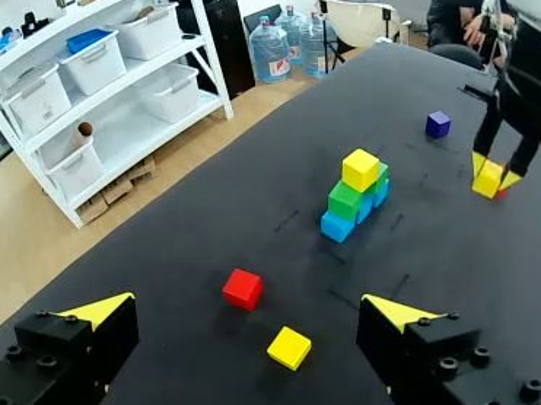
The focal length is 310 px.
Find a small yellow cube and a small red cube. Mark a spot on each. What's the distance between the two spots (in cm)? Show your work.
Small yellow cube: pixel (486, 184), depth ~ 28.1 cm
Small red cube: pixel (242, 289), depth ~ 30.4 cm
Offset across the image ~ 30.7 cm
Depth offset = 30.4 - 28.1 = 2.3 cm
Straight-line distance = sqrt(offset across the image**2 + depth offset**2) = sqrt(30.7**2 + 2.3**2) = 30.8 cm
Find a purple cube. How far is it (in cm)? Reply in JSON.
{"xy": [438, 123], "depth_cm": 41.6}
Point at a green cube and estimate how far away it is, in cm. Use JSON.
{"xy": [343, 198], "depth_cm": 32.1}
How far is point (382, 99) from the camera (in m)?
0.535
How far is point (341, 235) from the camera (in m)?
0.339
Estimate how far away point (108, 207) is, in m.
1.554
